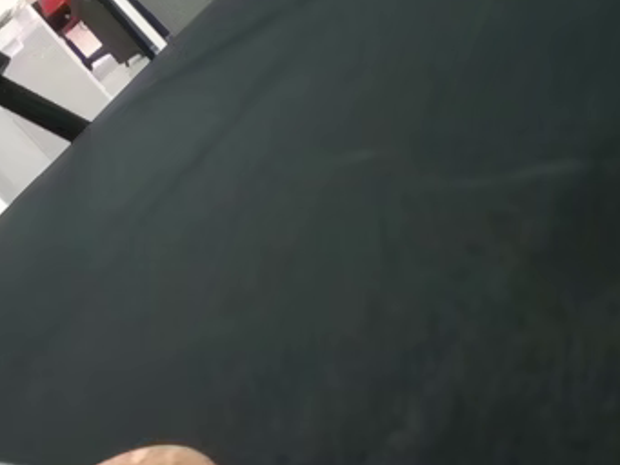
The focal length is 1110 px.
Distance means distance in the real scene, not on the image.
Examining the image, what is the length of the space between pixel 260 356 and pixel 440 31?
15.1 centimetres

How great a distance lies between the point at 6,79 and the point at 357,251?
54.1 cm

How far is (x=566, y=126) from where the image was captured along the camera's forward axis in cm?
24.2

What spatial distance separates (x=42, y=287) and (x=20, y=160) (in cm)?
250.1

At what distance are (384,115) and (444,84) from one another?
23 mm

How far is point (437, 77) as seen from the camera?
326mm

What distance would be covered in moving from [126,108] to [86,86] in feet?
7.235

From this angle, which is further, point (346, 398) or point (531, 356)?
point (346, 398)

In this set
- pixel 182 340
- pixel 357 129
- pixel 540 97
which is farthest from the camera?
pixel 357 129

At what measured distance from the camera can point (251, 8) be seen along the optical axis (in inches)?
25.88

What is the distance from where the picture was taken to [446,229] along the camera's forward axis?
24.1cm

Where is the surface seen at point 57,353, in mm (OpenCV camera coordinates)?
(-83, 40, 367)

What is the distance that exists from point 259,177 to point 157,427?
0.417 ft

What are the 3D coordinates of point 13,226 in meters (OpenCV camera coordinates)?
(-0.163, -0.004, 0.613)

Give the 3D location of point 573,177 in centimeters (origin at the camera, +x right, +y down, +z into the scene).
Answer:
(5.3, -1.1, 22.2)

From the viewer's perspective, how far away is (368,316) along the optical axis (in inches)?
9.22

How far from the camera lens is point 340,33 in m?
0.455

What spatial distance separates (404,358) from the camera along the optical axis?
0.689ft

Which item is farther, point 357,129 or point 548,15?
point 357,129

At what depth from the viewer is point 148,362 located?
30.2cm

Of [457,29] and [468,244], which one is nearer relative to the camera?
[468,244]

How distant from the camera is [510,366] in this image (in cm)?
18.5

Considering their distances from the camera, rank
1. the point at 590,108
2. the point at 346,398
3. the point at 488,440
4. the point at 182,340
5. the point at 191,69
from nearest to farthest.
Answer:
the point at 488,440 → the point at 346,398 → the point at 590,108 → the point at 182,340 → the point at 191,69
